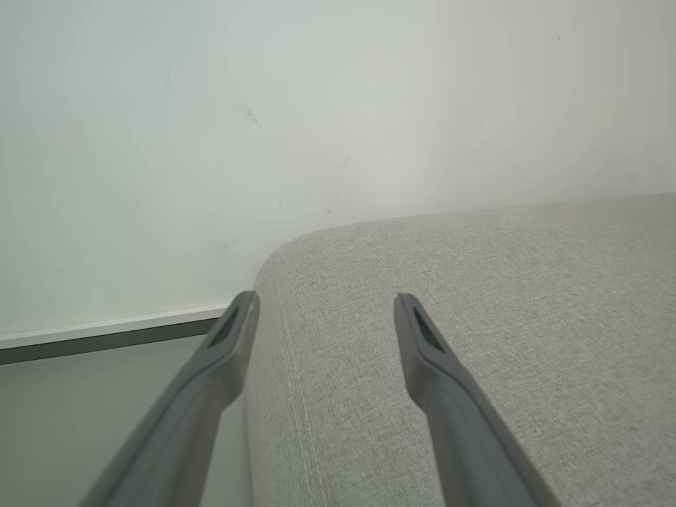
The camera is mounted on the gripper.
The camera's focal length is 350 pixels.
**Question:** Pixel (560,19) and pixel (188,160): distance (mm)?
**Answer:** ~650 millimeters

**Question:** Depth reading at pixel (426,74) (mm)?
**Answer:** About 578 millimeters from the camera.

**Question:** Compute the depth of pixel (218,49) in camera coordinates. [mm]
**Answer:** It's about 489 millimeters away.

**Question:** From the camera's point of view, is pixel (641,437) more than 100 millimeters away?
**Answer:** Yes

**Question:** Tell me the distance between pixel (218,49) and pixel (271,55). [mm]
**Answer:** The distance is about 72 millimeters.

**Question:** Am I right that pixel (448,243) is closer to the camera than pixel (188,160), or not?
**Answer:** Yes

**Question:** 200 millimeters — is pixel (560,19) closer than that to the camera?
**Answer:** No

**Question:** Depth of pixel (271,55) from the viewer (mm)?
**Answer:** The depth is 509 millimeters.

